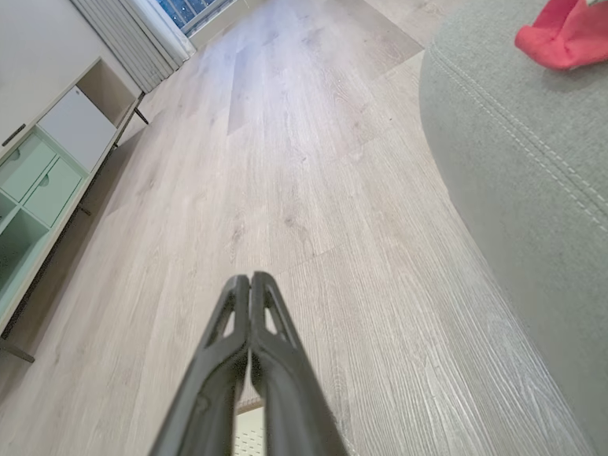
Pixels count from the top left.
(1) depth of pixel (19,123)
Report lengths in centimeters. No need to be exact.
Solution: 196 centimeters, roughly.
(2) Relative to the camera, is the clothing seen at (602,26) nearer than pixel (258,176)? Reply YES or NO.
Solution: YES
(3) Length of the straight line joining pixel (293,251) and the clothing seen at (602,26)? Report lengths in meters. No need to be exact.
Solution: Somewhere around 0.70 meters.
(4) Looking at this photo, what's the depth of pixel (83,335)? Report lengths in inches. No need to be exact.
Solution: That's 45 inches.
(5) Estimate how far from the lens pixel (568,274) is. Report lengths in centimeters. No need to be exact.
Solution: Roughly 22 centimeters from the viewpoint.
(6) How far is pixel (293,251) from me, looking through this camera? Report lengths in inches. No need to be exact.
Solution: Approximately 34 inches.
